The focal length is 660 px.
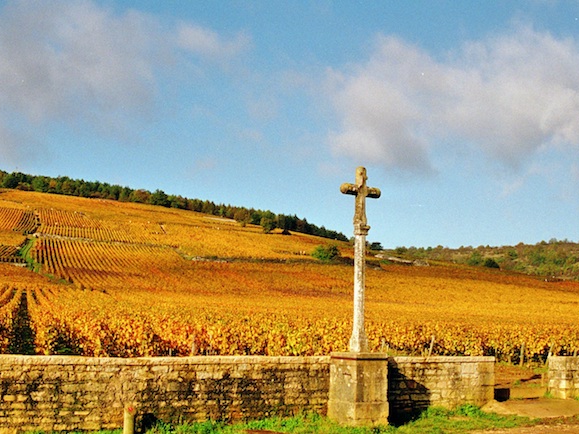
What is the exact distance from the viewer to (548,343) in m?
27.6

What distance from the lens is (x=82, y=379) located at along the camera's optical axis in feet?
31.1

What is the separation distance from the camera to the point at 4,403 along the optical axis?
9081mm

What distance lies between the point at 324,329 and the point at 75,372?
16.6 metres

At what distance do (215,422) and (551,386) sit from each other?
8363 millimetres

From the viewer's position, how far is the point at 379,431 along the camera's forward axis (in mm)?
10576

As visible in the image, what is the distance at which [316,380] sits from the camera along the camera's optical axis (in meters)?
11.1

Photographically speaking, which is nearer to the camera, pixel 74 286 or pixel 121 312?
pixel 121 312

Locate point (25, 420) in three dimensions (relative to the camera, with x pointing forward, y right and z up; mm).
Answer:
(9159, -3666, -2827)

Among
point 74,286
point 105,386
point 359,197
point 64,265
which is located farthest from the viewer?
point 64,265

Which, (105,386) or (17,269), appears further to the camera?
(17,269)

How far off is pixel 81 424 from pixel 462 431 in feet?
19.9

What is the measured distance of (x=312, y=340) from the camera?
20999 millimetres

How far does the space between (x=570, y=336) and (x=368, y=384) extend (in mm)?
21447

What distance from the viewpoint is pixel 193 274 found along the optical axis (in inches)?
2682

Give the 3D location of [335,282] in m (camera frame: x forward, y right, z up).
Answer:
(71.18, 4.97, -7.08)

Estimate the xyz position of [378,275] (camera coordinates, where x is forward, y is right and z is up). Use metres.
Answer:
(79.55, 10.74, -7.07)

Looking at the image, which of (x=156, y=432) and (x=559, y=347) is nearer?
(x=156, y=432)

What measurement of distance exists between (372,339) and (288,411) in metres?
14.5

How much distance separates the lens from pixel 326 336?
2161 centimetres

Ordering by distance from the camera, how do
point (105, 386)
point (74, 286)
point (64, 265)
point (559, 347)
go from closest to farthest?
point (105, 386) < point (559, 347) < point (74, 286) < point (64, 265)

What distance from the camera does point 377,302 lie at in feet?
186

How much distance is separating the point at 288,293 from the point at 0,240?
38.3 metres
